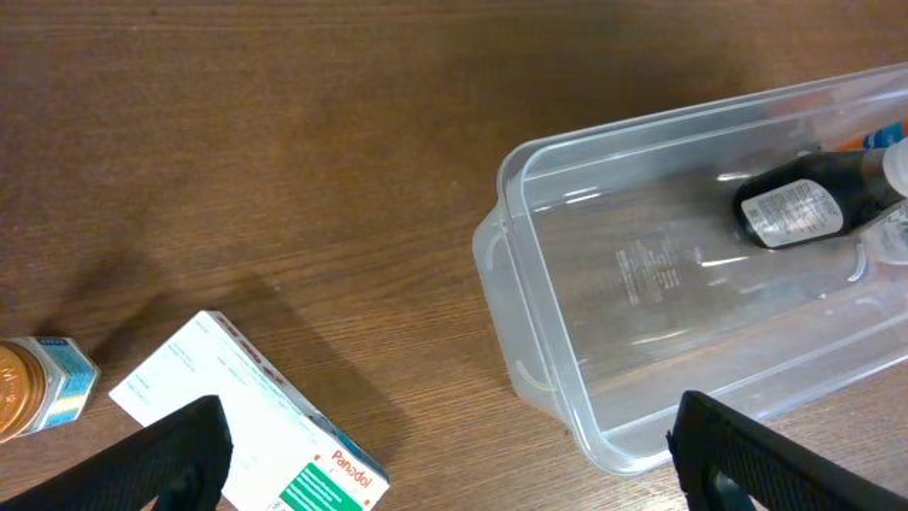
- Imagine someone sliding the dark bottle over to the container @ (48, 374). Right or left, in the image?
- Left
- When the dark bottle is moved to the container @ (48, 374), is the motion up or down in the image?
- Down
